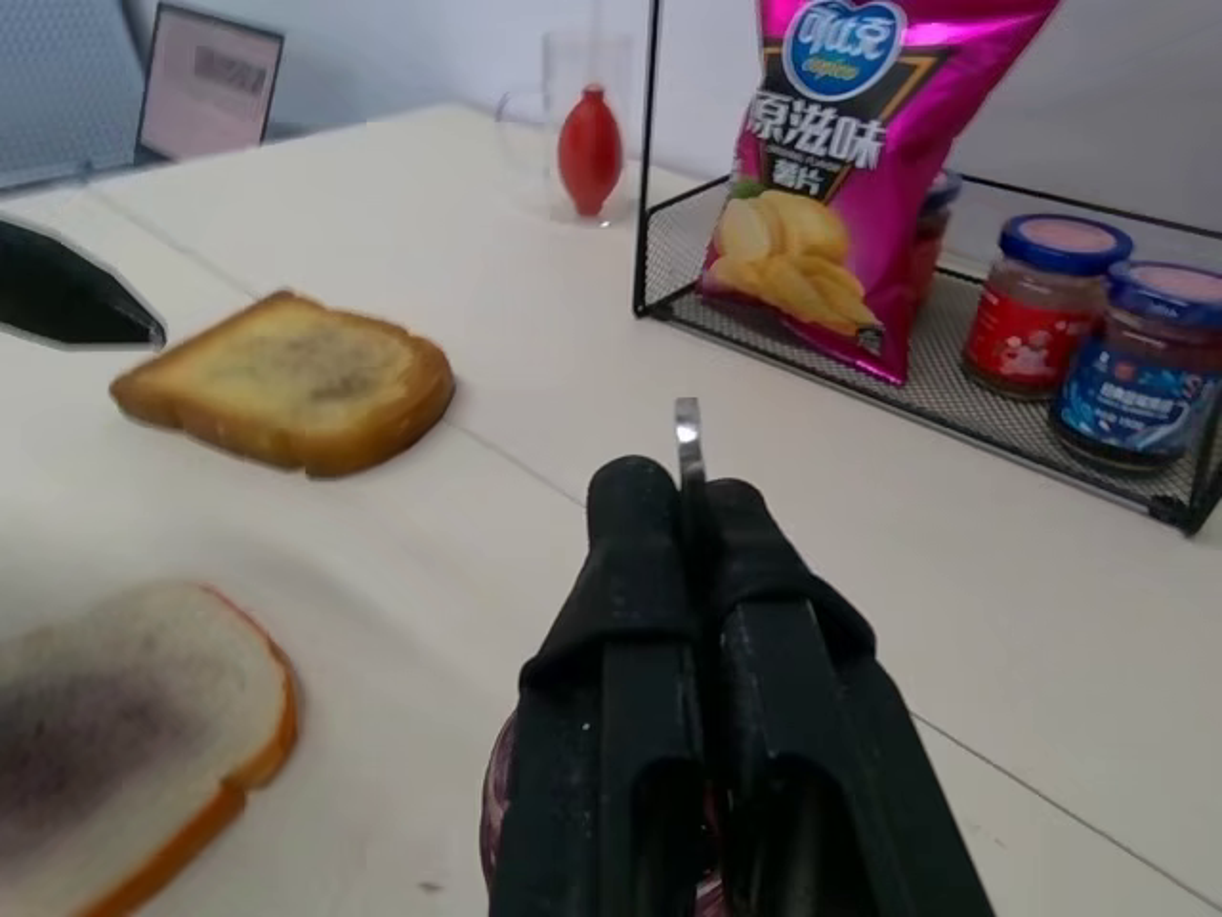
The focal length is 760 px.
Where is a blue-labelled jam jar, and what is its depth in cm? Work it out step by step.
Position in the image: (1142, 383)
Edge pixels: (1107, 467), (1191, 268)
Size in the image = √((1191 − 1107)² + (467 − 268)²) = 216 px
True size ≈ 9.7 cm
Distance from the camera = focal length × true size ÷ size in the image = 760 × 9.7 ÷ 216 = 34.1 cm
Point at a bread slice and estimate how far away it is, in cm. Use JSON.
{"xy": [298, 383], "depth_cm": 36.5}
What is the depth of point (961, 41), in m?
0.33
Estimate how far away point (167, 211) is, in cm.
59.3
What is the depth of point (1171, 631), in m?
0.29
